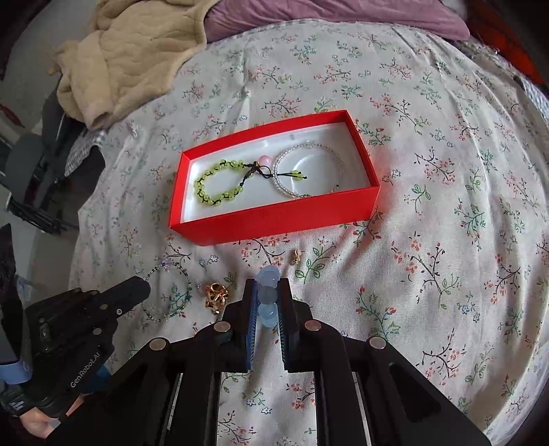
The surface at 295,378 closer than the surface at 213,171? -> Yep.
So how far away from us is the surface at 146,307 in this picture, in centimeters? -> 22.3
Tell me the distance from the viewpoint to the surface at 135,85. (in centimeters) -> 43.8
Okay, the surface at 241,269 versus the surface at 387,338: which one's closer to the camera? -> surface at 387,338
